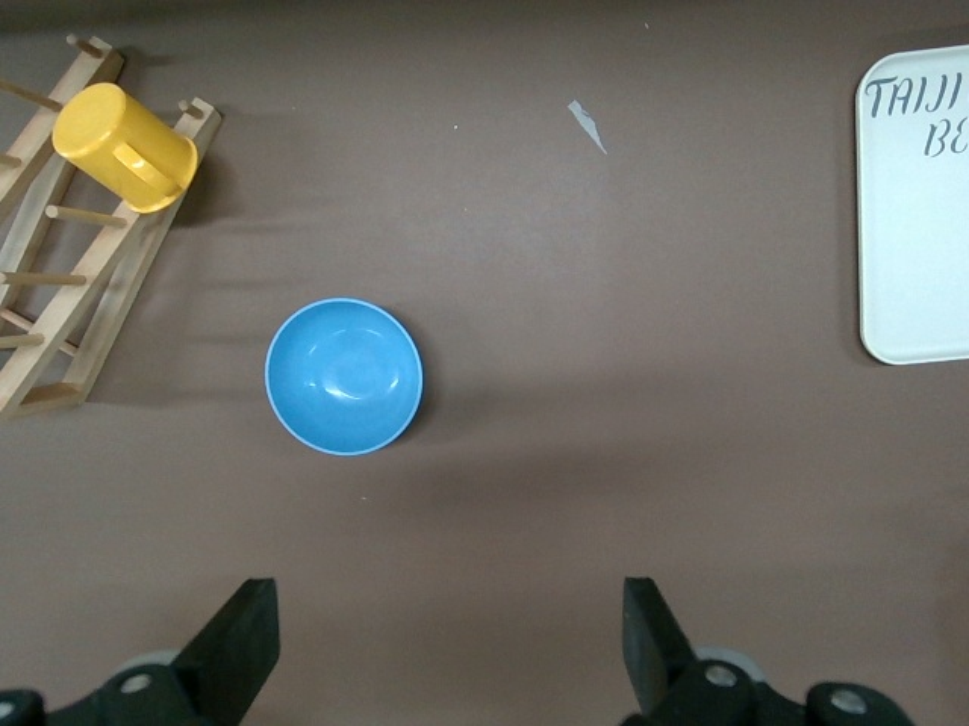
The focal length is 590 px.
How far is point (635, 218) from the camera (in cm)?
52.1
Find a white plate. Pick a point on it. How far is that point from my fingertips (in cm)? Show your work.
Where the fingertips would meet: pixel (452, 591), depth ≈ 16.4 cm
White plate: pixel (913, 142), depth ≈ 50.5 cm
Ahead = object depth - fingertip depth = 50.5 - 16.4 = 34.1 cm
Right of the fingertips ≈ 37.9 cm
Down from the fingertips ≈ -25.9 cm
Distance = √(ahead² + right² + down²) = √(34.1² + 37.9² + (-25.9)²) = 57.2 cm
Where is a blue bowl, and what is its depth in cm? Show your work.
Pixel: (344, 377)
Opposite edges: (265, 376), (421, 376)
Size in pixels = 421 - 265 = 156 px
Physical size ≈ 13.1 cm
Distance from the camera = focal length × physical size / size in pixels = 590 × 13.1 / 156 = 49.5 cm
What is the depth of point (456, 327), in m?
0.537
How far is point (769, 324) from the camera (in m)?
0.528
